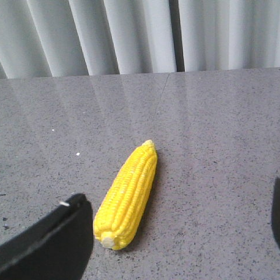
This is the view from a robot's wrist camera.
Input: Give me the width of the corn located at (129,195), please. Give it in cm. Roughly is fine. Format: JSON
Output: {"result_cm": 5}
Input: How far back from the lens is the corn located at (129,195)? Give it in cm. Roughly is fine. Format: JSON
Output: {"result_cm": 33}
